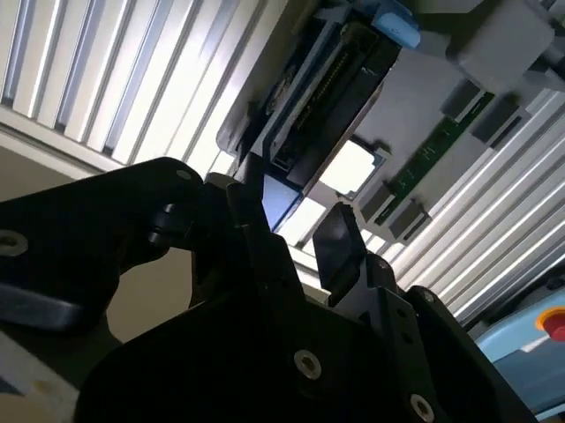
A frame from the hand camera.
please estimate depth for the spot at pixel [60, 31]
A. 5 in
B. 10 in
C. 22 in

B.

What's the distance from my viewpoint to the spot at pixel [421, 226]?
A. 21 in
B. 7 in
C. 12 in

C.

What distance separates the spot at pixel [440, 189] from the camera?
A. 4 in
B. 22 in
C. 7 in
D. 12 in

D.

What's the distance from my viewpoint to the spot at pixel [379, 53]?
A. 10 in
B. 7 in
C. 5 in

C.

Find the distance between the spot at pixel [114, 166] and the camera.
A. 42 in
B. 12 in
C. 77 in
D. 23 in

B.

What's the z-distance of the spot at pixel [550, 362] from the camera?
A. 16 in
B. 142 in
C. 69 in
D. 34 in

A.

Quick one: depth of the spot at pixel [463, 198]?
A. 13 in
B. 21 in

A.

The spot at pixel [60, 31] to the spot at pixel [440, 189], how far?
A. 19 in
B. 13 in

B.

